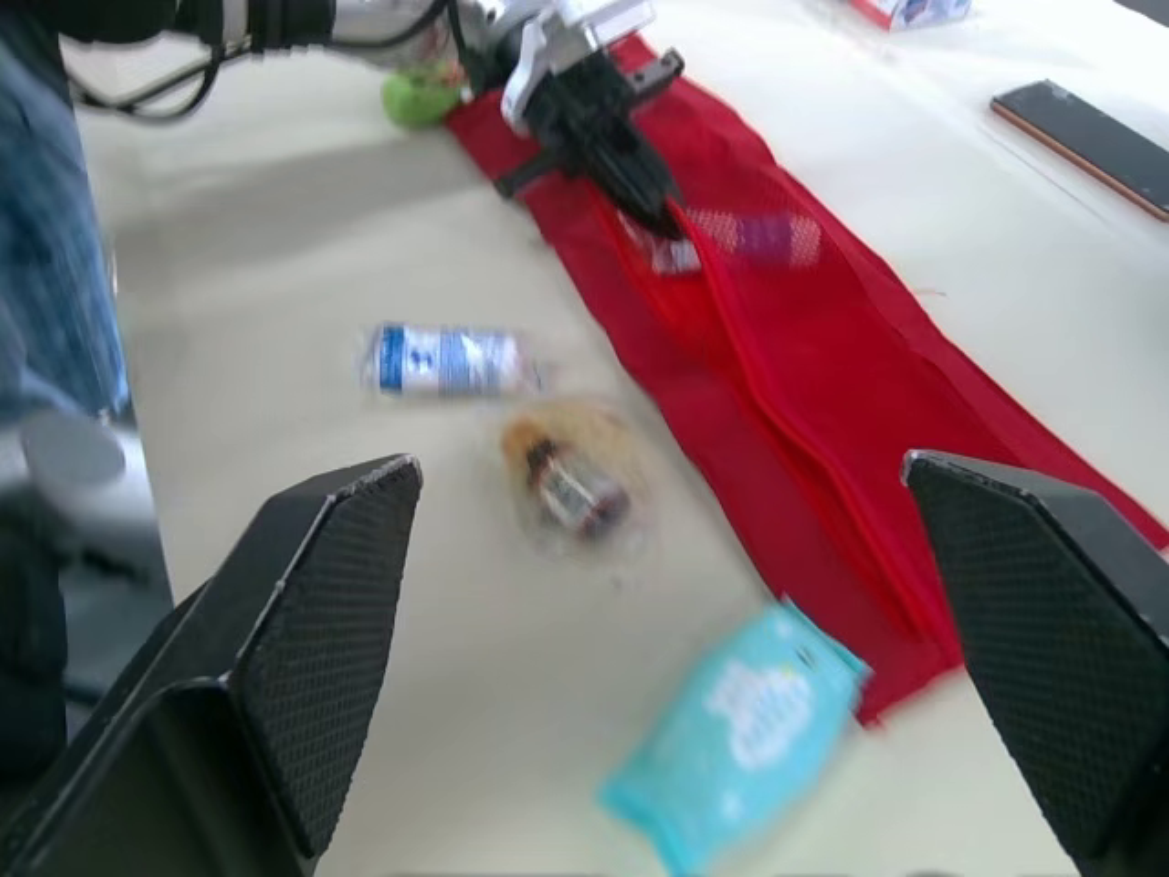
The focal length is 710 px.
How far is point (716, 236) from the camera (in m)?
0.382
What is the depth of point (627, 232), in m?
0.393
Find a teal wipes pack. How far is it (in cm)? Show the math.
Position in the image: (744, 740)
Edge pixels: (654, 844), (827, 638)
Size in the image = sqrt((827 - 654)**2 + (844 - 638)**2) = 269 px
Real size ~ 9.4 cm
Distance = focal length * real size / size in the image = 710 * 9.4 / 269 = 24.8 cm
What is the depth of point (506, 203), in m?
0.420
